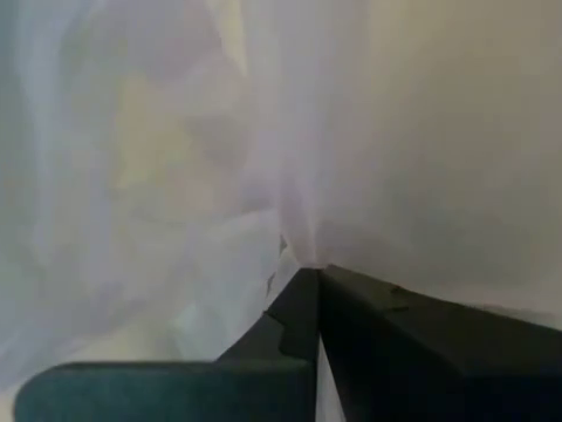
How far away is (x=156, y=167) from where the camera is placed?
0.138 meters

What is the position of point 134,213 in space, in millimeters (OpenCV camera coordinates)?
(-55, 1, 140)

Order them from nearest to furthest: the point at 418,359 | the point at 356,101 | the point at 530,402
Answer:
1. the point at 530,402
2. the point at 418,359
3. the point at 356,101

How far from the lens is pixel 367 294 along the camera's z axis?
8.0 cm

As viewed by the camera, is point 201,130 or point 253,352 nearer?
point 253,352

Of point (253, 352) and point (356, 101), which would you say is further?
point (356, 101)

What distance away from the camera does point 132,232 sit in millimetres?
141

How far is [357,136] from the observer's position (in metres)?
0.130

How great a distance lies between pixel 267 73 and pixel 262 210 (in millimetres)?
47

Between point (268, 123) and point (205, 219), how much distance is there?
0.136 ft

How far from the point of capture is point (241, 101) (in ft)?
0.428

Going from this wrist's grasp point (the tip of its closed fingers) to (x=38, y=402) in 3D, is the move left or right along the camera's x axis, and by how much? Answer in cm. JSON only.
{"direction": "left", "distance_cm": 3.4}

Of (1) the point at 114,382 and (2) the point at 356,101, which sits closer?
(1) the point at 114,382

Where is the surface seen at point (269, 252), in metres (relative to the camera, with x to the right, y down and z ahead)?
(-0.004, 0.015, 0.135)

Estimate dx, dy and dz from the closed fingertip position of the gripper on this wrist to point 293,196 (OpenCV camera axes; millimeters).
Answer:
(-6, -24, 25)

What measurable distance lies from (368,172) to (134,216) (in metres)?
0.087

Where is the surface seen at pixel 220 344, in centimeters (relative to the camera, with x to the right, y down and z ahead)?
(-2.2, 4.8, 13.5)

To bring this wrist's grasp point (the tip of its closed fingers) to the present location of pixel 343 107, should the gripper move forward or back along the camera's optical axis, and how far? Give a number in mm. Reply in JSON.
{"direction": "forward", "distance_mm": 20}

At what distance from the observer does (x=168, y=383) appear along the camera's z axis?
3.5 centimetres

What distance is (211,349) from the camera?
13.6 centimetres

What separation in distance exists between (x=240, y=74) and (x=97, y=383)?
114 mm

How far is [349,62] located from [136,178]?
0.086 m

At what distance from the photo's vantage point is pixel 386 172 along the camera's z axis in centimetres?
13.2

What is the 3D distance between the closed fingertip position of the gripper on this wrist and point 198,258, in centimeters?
5.0

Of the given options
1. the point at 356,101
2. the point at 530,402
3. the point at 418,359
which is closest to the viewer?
the point at 530,402

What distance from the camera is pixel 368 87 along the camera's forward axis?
0.128 meters

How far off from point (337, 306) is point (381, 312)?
0.011 m
